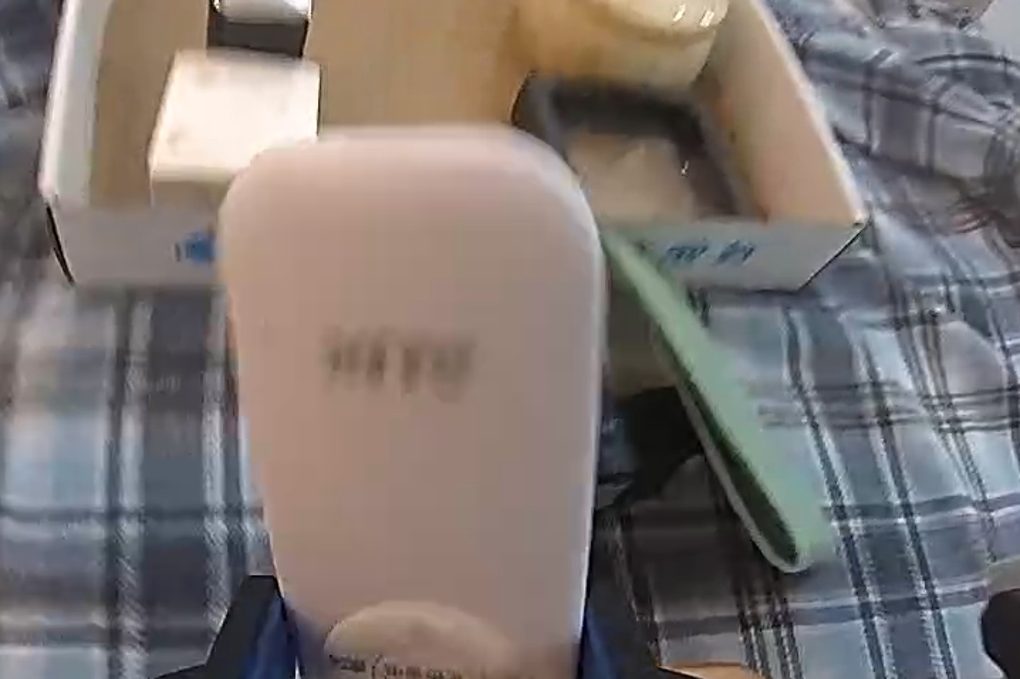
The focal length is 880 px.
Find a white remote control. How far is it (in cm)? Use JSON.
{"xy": [412, 279], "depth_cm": 8.5}
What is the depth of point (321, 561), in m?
0.103
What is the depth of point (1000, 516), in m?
0.257
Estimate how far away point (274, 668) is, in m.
0.102
